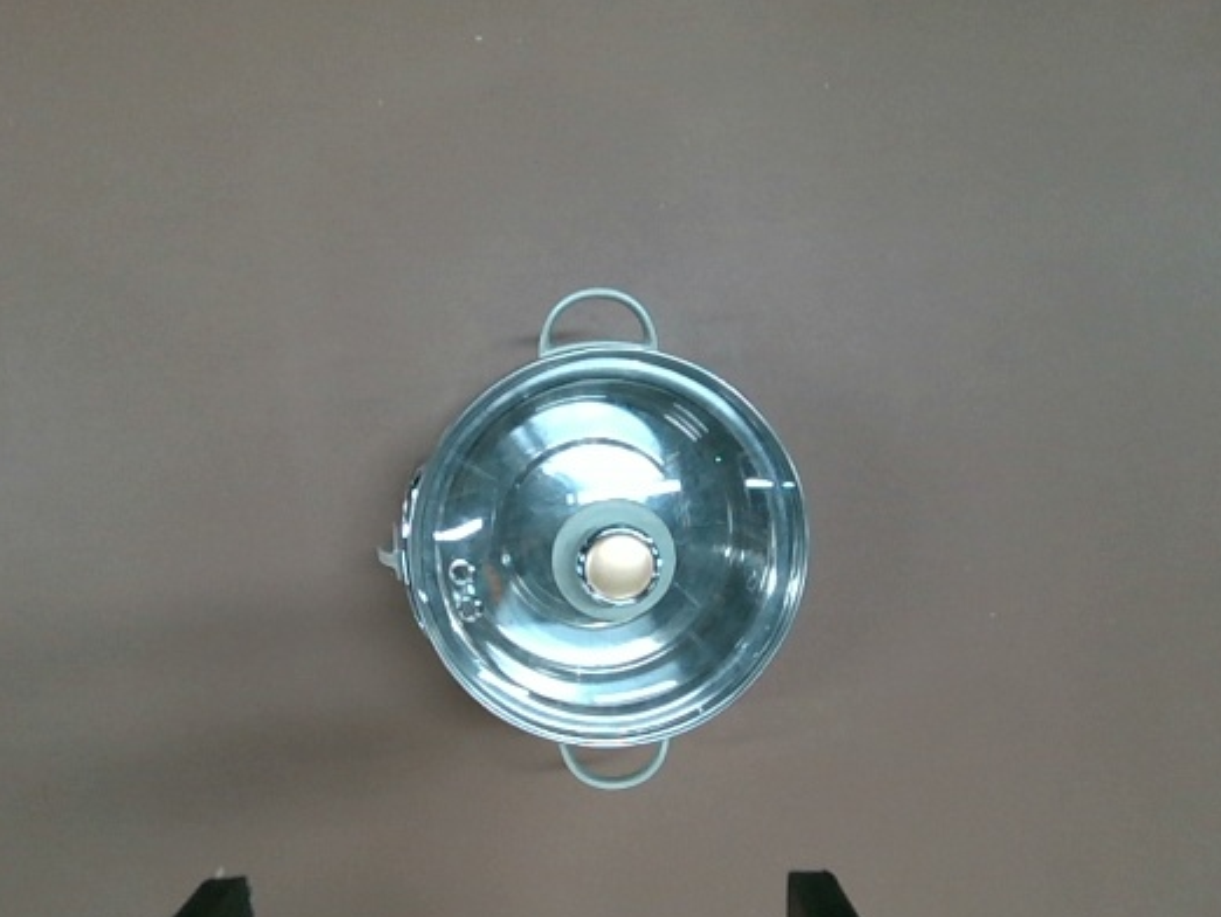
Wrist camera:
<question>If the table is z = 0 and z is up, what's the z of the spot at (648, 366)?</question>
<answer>4.6 inches.</answer>
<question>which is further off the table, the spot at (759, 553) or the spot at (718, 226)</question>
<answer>The spot at (759, 553).</answer>
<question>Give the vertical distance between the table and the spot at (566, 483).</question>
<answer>3.3 inches.</answer>
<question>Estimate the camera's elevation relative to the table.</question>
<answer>26.2 inches.</answer>
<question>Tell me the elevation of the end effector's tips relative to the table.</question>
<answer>20.2 inches.</answer>
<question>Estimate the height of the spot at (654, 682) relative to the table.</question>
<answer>3.7 inches.</answer>
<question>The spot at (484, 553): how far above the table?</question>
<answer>3.9 inches.</answer>
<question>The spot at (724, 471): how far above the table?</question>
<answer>3.2 inches.</answer>
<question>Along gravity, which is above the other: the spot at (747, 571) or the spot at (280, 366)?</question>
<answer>The spot at (747, 571).</answer>
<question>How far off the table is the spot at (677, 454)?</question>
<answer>2.9 inches.</answer>
